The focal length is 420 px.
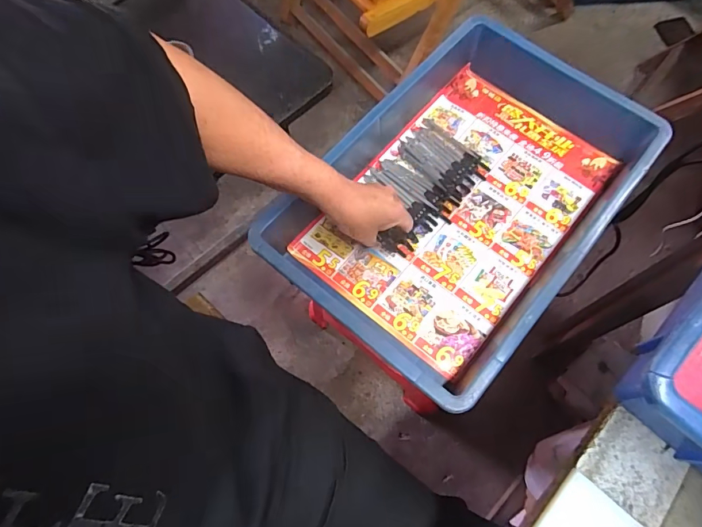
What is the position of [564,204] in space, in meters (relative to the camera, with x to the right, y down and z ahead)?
(0.273, -0.074, 0.531)

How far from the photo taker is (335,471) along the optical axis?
1.229ft

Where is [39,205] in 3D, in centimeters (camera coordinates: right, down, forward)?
(-12.1, -2.2, 17.3)

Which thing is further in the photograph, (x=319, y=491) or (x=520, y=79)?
(x=520, y=79)

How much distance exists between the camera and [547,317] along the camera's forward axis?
3.075 ft

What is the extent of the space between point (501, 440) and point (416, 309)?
48.8 centimetres

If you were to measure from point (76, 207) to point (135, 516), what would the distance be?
13.8 centimetres

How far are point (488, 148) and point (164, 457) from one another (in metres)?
0.520

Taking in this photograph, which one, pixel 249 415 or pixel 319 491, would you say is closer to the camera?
pixel 249 415

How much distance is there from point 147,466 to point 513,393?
2.657 ft

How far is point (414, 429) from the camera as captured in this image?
0.876m

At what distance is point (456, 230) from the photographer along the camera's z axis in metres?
0.525

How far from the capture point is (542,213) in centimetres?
52.9

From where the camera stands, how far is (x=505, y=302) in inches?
19.21

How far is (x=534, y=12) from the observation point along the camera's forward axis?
50.25 inches

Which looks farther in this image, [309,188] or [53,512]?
[309,188]

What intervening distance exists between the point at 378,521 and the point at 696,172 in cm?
98.5

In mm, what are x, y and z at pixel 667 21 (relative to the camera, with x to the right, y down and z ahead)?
(889, -674, 1194)

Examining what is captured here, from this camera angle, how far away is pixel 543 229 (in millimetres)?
520

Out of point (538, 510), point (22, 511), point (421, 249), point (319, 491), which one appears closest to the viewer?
point (22, 511)

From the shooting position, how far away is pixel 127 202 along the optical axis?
0.705 ft

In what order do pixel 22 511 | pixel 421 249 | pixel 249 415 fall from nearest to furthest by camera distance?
pixel 22 511
pixel 249 415
pixel 421 249

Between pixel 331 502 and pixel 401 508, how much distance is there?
0.070 m
